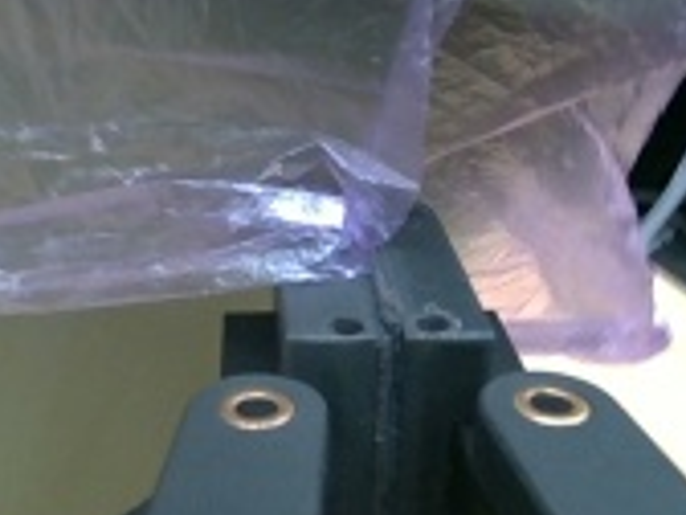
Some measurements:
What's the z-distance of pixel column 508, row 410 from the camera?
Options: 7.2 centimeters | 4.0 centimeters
7.2 centimeters

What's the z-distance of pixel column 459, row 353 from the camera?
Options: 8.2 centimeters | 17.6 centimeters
8.2 centimeters

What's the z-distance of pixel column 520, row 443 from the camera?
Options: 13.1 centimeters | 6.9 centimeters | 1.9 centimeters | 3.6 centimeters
6.9 centimeters

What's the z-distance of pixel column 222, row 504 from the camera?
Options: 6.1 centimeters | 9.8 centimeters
6.1 centimeters

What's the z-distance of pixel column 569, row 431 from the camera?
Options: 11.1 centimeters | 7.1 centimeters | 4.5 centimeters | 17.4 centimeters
7.1 centimeters

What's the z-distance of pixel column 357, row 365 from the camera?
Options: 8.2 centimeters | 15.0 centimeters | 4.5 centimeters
8.2 centimeters

